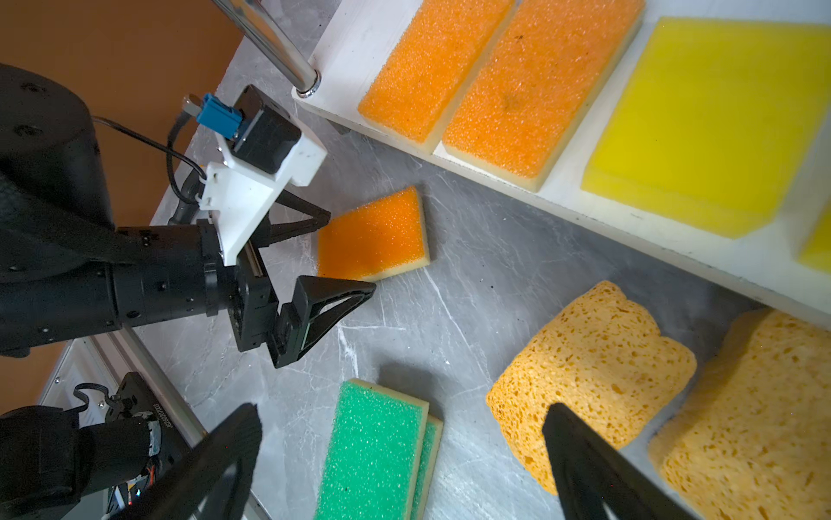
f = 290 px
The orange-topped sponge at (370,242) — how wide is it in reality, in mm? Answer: about 71 millimeters
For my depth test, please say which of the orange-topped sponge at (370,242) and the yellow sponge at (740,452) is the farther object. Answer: the orange-topped sponge
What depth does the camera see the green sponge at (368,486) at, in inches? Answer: about 7.9 inches
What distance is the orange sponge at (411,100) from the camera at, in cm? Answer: about 21.2 centimeters
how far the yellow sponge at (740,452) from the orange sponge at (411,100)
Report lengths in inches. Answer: about 10.3 inches
